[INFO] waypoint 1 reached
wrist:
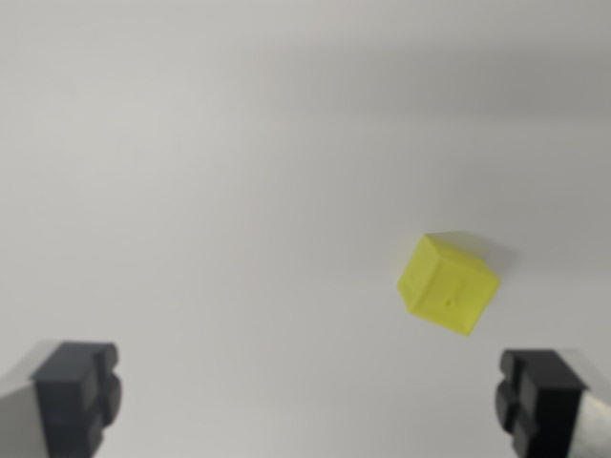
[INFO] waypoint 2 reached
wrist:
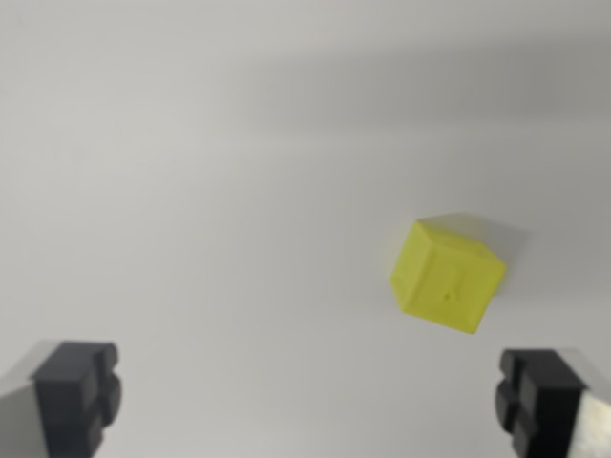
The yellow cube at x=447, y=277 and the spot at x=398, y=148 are 10 cm apart.
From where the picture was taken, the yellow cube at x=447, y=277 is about 32 cm away.
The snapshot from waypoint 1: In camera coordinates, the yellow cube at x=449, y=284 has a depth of 38 cm.
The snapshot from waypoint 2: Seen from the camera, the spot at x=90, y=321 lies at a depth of 39 cm.
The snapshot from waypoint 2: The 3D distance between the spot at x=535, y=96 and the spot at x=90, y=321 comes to 37 cm.
